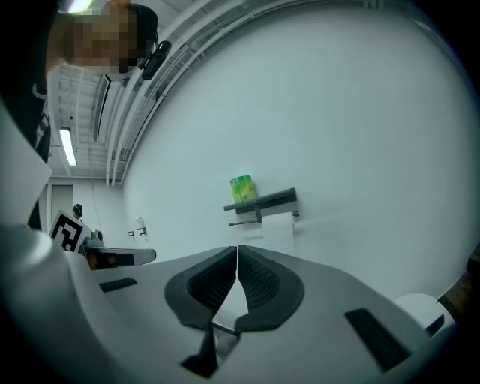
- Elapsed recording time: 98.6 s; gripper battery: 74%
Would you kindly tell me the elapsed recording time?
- The elapsed recording time is 98.6 s.
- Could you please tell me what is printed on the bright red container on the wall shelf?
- The container on the shelf is green, not red, and any print on it is too unclear to read.
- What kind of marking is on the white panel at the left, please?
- A black-and-white square marker pattern
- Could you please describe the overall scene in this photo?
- This is a wide, fisheye view of an indoor space with a large pale wall and a ceiling with exposed pipes or beams and lights. A small shelf on the wall holds an item, and gripper fingers reach in from the bottom of the view. Someone is close by at the upper left, with their face pixelated.
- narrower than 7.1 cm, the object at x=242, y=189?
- nope
